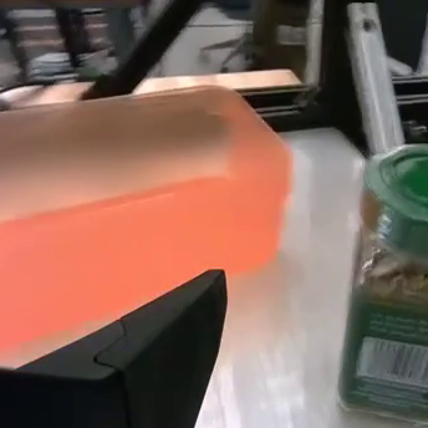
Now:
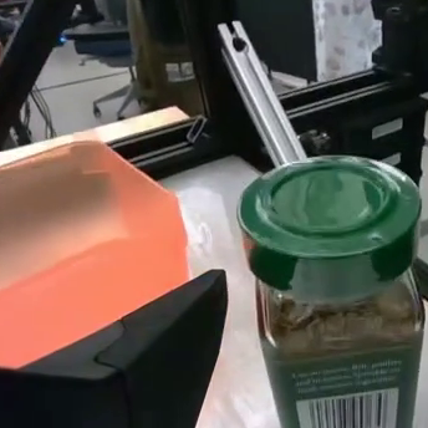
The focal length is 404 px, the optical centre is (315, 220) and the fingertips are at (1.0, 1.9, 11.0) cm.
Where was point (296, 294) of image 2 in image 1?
[394, 247]
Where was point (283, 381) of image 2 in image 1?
[359, 316]
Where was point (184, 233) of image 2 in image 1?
[288, 185]
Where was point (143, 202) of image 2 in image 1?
[254, 150]
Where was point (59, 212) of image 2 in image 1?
[180, 142]
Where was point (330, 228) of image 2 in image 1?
out of view
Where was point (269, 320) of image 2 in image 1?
[362, 264]
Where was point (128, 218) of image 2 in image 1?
[235, 161]
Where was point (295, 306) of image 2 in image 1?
[386, 260]
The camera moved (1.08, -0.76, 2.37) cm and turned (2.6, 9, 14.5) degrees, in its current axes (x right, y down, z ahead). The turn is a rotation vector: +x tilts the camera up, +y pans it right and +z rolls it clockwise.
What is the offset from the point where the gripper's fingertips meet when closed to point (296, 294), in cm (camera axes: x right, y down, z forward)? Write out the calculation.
Match in image 1: (394, 247)
Lens distortion: small
Without the rotation = (394, 247) rotated by (-2.6, -9, -14.5) degrees = (337, 252)
Parallax in y = 252 − 294 = -42 px
Pixels from centre = 252 − 220 = 32 px
Depth = (focal length × move down − pixels from centre × move ahead) / parallax = (404 × (-0.76) − 32 × 2.37) / (-42) = (-307.04 − 75.84) / (-42) = -382.88 / (-42) = 9.1 cm
Right of the camera = (x − centre x) × depth / focal length = (296 − 315) × 9.1 / 404 = -0.4 cm
Down from the camera = (y − centre y) × depth / focal length = (294 − 220) × 9.1 / 404 = 1.7 cm
From the fingertips = (right, down, depth) − fingertips = (-0.4, 1.7, 9.1) − (1.0, 1.9, 11.0) = (-1.4, -0.2, -1.9) cm
Between the fingers? yes
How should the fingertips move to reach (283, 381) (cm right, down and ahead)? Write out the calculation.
Match in image 1: (359, 316)
Lens distortion: small
Without the rotation = (359, 316) rotated by (-2.6, -9, -14.5) degrees = (321, 328)
Parallax in y = 328 − 381 = -53 px
Pixels from centre = 328 − 220 = 108 px
Depth = (focal length × move down − pixels from centre × move ahead) / parallax = (404 × (-0.76) − 108 × 2.37) / (-53) = (-307.04 − 255.96) / (-53) = -563 / (-53) = 10.6 cm
Right of the camera = (x − centre x) × depth / focal length = (283 − 315) × 10.6 / 404 = -0.8 cm
Down from the camera = (y − centre y) × depth / focal length = (381 − 220) × 10.6 / 404 = 4.2 cm
From the fingertips = (right, down, depth) − fingertips = (-0.8, 4.2, 10.6) − (1.0, 1.9, 11.0) = (-1.8, 2.3, -0.4) cm
Between the fingers? no
